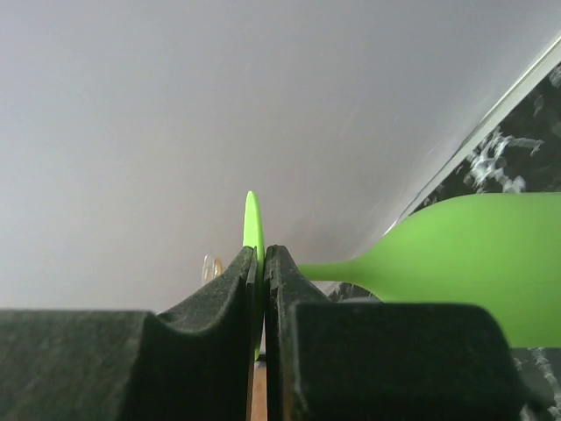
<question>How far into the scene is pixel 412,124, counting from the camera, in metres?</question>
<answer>About 0.470 m.</answer>
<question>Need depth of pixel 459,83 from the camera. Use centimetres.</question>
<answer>About 42.9 cm.</answer>
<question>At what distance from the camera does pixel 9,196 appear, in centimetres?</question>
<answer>About 48.8 cm.</answer>
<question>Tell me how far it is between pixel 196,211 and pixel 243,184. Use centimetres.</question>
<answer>About 9.6 cm.</answer>
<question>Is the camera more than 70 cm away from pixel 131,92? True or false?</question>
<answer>False.</answer>
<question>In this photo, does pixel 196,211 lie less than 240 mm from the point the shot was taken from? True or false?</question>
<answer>False.</answer>
